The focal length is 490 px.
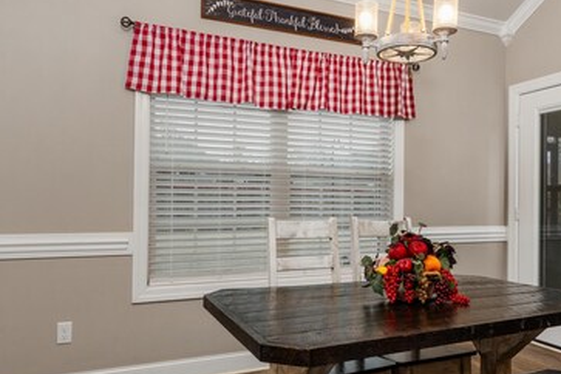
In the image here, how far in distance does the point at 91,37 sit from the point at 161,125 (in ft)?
2.10

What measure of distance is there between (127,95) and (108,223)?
788 mm

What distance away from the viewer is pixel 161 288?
3.14m

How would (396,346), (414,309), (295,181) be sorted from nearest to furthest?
(396,346)
(414,309)
(295,181)

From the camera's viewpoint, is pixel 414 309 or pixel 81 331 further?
pixel 81 331

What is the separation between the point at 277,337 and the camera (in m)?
1.53

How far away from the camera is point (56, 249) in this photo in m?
2.90

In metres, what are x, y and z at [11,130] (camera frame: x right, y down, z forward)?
(-1.49, -0.31, 2.84)

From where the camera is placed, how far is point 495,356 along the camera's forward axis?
7.55 ft

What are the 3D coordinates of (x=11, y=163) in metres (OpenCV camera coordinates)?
(-1.48, -0.13, 2.84)

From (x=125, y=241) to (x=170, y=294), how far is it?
0.44m

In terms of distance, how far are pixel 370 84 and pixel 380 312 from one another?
7.33ft

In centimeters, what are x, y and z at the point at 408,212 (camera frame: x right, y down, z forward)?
(102, 20, 384)

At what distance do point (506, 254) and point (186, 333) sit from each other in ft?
9.03

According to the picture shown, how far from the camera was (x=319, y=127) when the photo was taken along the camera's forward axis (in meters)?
3.63

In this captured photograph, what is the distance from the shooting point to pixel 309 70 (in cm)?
352

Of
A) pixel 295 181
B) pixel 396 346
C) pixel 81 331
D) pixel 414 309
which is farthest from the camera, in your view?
pixel 295 181

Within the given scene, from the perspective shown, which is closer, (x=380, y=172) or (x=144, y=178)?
(x=144, y=178)

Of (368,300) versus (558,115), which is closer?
(368,300)

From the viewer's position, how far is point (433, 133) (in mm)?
3954

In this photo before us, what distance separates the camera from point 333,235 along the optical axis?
2.69 m

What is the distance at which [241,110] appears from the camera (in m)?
3.41

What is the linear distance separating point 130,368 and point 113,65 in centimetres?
184
